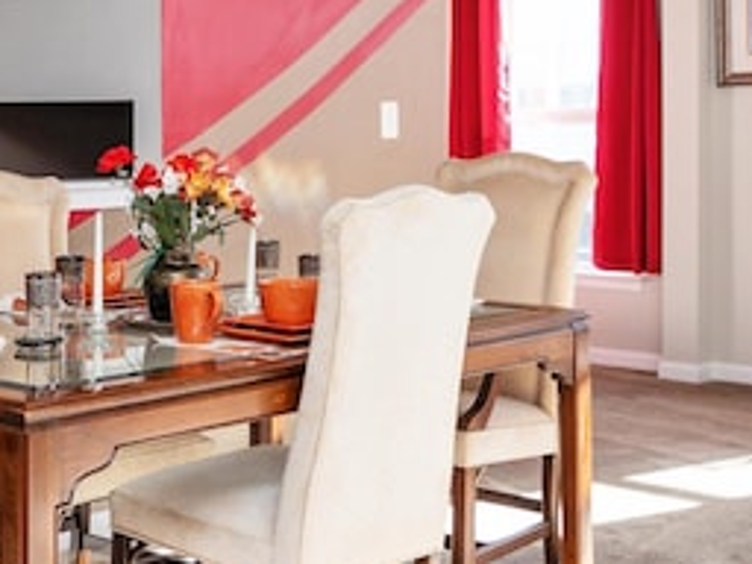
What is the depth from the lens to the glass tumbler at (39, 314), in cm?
260.7
